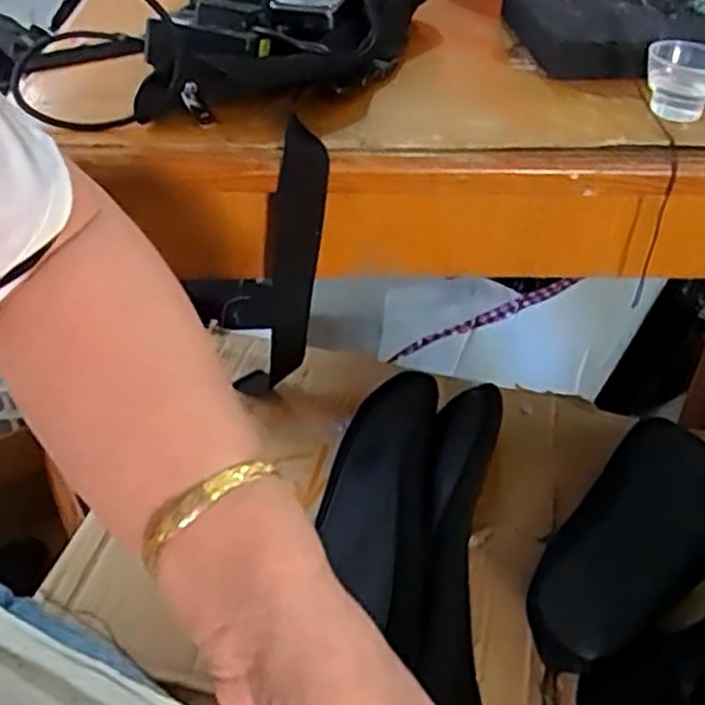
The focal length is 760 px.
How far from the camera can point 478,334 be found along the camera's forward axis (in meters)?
1.033

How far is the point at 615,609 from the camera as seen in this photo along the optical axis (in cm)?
51.5

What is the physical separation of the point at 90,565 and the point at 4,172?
1.238 ft

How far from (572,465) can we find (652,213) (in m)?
0.222

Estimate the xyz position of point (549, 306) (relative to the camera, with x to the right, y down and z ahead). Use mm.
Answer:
(264, -67, 1018)

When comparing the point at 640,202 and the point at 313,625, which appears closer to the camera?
the point at 313,625

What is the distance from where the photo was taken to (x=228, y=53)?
18.69 inches

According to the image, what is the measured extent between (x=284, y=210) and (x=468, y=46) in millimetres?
238

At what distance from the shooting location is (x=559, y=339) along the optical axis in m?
1.005

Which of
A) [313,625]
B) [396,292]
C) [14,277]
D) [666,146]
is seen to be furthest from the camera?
[396,292]

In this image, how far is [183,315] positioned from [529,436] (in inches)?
15.97

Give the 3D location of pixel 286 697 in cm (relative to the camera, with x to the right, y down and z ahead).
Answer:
(-2.1, 10.9, 27.3)

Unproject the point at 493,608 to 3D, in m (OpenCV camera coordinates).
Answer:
(0.098, 0.171, 0.563)

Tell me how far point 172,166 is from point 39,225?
185mm

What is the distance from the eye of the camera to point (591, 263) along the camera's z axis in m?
0.557

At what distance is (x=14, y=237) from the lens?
298 millimetres

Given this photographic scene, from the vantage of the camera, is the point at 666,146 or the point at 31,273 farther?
the point at 666,146

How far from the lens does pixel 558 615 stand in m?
0.504

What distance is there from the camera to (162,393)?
1.038 ft

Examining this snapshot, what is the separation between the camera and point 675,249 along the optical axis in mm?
542

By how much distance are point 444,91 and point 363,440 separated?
0.900 ft

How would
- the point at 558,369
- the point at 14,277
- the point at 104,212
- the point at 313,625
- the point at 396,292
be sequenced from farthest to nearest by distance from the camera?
1. the point at 396,292
2. the point at 558,369
3. the point at 104,212
4. the point at 14,277
5. the point at 313,625

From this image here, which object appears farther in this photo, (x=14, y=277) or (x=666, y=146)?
(x=666, y=146)
